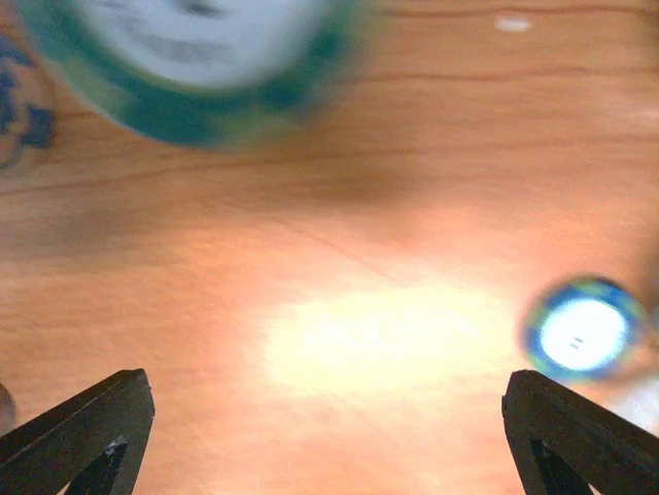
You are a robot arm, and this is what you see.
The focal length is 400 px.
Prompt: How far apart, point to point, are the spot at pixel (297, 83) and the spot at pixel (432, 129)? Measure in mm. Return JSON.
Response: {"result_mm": 40}

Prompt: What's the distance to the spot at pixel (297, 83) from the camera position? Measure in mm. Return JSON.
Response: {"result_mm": 108}

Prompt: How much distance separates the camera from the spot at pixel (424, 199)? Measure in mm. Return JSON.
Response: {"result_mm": 122}

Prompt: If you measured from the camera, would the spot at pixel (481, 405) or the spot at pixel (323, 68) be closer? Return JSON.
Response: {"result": "spot at pixel (323, 68)"}

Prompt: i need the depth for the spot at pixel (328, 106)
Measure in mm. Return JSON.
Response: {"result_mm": 110}

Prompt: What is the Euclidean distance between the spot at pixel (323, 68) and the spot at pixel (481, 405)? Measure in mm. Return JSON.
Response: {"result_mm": 130}

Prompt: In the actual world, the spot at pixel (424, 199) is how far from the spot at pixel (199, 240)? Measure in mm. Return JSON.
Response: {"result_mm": 69}

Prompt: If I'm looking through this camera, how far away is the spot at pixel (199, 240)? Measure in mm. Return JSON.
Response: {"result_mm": 121}

